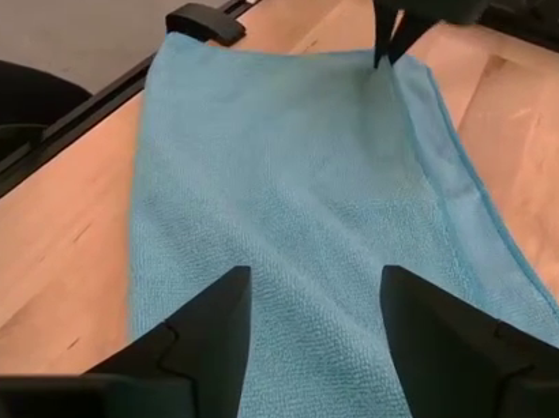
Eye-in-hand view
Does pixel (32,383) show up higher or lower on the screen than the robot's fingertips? lower
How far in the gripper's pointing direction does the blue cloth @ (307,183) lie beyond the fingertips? about 0.151 meters
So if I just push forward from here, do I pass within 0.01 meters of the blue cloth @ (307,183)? no
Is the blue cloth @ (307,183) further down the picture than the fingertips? no
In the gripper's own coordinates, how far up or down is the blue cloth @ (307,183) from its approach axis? 0.022 meters down
